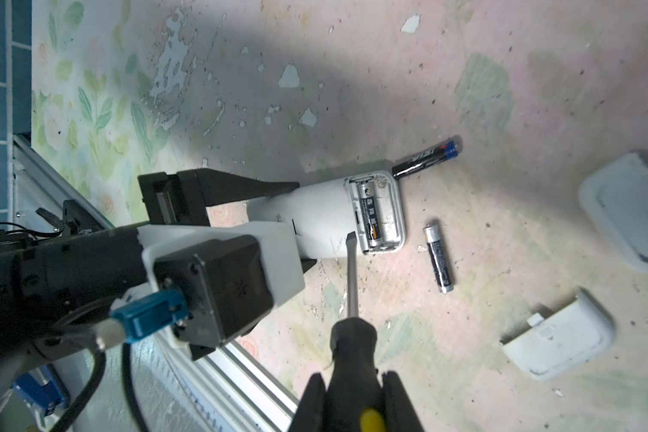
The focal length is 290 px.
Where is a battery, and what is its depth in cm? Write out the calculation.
Pixel: (433, 231)
Edges: (430, 224), (446, 292)
Size in pixels = √((446 − 430)² + (292 − 224)²) = 70 px
Actual size ≈ 4.3 cm
Depth = focal length × actual size / size in pixels = 290 × 4.3 / 70 = 17.8 cm
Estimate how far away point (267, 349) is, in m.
0.288
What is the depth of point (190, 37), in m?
0.280
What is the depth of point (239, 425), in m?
0.321
